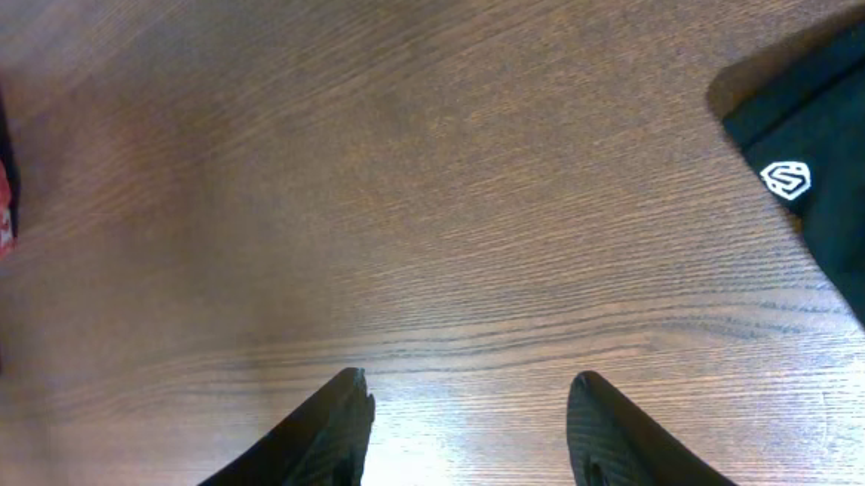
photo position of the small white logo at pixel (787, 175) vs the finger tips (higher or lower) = higher
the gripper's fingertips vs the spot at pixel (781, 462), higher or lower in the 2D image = higher
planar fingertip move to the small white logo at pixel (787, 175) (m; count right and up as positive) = (+0.13, +0.01)
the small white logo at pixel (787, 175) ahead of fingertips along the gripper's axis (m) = 0.11
